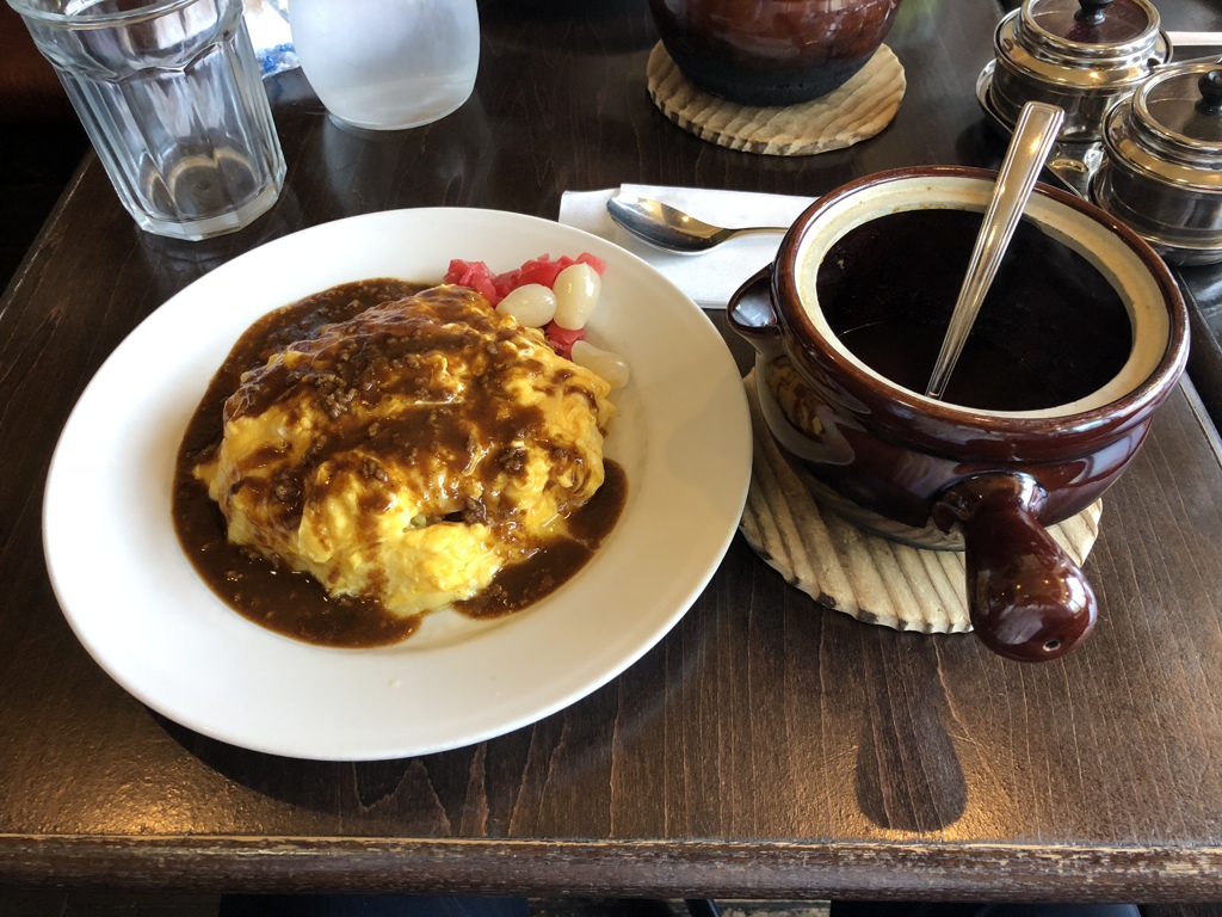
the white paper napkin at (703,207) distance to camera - 0.60 m
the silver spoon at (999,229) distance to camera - 0.41 m
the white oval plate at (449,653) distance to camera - 0.41 m
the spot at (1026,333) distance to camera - 0.44 m
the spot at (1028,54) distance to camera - 0.62 m
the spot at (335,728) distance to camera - 0.38 m
